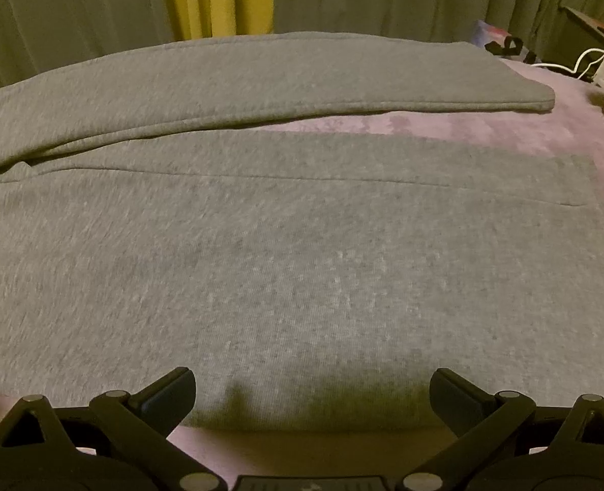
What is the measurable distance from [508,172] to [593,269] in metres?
0.12

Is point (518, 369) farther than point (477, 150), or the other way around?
point (477, 150)

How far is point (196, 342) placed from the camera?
0.762 ft

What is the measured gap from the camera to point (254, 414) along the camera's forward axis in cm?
20.5

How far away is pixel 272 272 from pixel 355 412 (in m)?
0.11

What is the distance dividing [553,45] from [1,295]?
149.0 cm

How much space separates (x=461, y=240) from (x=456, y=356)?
96 mm

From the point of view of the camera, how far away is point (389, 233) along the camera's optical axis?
0.913ft

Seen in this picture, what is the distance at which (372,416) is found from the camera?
0.20 meters

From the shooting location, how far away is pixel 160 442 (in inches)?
2.60

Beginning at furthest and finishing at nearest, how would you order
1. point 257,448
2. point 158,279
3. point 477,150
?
point 477,150, point 158,279, point 257,448

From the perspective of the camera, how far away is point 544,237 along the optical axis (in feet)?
0.92

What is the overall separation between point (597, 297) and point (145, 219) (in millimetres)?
377

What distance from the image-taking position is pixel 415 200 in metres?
0.30

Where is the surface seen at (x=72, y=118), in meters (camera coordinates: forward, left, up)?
(0.311, 0.227, 0.131)

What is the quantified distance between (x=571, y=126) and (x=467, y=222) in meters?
0.28

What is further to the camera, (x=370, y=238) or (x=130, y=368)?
(x=370, y=238)

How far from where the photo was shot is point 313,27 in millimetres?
1015

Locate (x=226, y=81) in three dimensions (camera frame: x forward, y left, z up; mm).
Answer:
(370, 81, 175)

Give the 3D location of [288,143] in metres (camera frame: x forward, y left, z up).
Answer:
(0.324, 0.013, 0.090)

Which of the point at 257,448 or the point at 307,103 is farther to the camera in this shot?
the point at 307,103

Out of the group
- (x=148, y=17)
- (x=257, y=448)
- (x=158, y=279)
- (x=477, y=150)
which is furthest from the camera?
(x=148, y=17)

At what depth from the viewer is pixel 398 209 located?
0.956 feet
